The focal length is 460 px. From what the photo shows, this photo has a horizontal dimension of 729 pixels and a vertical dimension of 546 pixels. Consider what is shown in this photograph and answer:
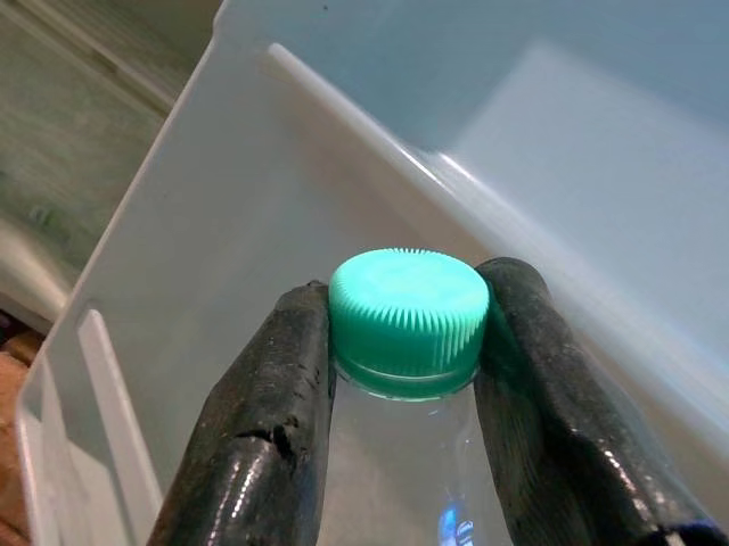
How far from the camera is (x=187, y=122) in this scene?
10.52 inches

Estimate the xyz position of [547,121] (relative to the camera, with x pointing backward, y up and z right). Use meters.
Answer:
(-0.210, 0.069, 0.087)

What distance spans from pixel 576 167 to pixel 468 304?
150 mm

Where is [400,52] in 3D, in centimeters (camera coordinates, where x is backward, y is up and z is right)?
(-25.8, 12.3, 2.3)

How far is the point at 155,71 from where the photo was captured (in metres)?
0.523

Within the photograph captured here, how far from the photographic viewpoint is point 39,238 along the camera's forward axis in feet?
1.823

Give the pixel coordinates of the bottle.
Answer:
(408, 432)

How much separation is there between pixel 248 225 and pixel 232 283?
0.159ft

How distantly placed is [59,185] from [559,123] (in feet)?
1.817

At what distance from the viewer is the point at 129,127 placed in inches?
19.74

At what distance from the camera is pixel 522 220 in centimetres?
20.2

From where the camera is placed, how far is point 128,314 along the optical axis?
326 mm

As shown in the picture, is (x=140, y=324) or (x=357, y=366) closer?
(x=357, y=366)

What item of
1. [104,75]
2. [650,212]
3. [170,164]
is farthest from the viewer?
[104,75]

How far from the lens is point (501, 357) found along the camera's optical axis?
7.5cm

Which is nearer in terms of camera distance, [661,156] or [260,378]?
[260,378]

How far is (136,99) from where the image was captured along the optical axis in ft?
1.604

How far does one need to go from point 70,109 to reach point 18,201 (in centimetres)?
13.8
